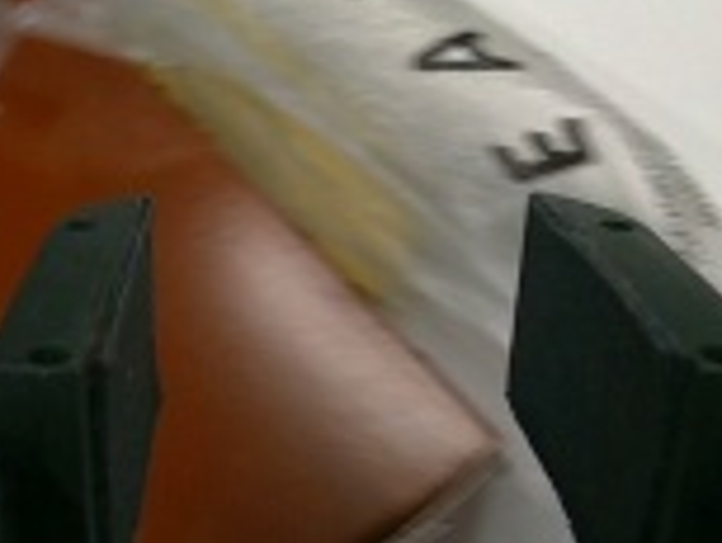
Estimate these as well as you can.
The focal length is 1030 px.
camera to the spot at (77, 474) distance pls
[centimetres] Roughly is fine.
7 centimetres
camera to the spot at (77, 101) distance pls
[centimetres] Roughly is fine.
17 centimetres
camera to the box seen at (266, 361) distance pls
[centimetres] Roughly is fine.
14 centimetres
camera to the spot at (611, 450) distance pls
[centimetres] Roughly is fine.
8 centimetres
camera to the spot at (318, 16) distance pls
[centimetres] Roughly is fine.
18 centimetres
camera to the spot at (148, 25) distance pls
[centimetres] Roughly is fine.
18 centimetres
